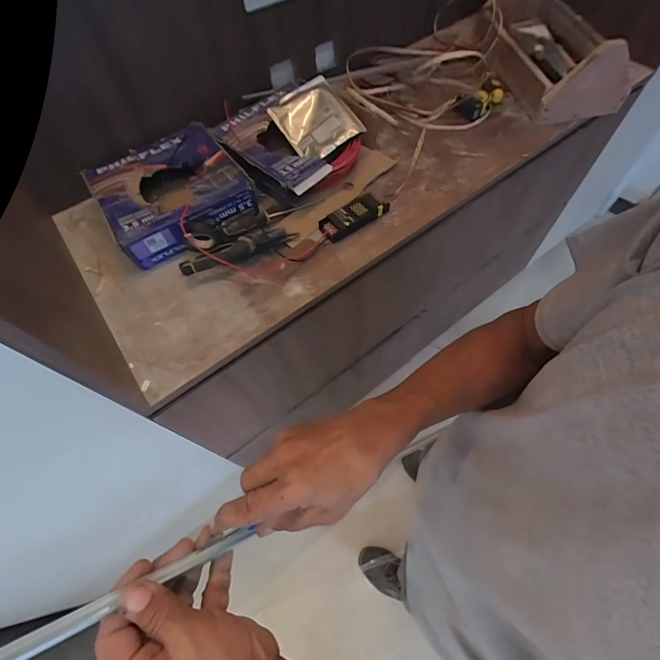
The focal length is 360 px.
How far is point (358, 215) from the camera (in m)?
0.697
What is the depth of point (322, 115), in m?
0.767
